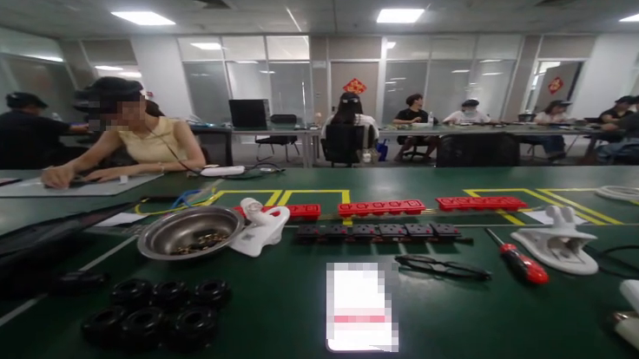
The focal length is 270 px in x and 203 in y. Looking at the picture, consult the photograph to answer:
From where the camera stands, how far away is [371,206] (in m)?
0.60

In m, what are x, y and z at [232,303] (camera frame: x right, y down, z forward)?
(-0.111, 0.215, 0.357)

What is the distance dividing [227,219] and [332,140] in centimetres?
218.3

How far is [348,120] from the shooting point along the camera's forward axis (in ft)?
7.83

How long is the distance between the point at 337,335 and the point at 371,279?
0.373 feet

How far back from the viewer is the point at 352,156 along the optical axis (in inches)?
106.06

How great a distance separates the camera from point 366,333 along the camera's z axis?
11.57 inches

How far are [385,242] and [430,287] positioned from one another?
0.14 m

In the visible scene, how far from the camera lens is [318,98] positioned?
5.17 metres

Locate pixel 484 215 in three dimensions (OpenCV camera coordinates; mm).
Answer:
(421, 124, 657)

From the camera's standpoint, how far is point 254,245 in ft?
1.59

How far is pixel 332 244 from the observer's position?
0.50 meters

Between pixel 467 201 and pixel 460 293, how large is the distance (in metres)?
0.32

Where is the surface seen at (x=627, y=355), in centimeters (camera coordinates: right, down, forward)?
(31.5, 23.9, 24.7)

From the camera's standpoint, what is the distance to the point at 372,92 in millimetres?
5281

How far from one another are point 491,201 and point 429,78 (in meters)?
5.68

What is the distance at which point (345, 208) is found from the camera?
59.6 cm
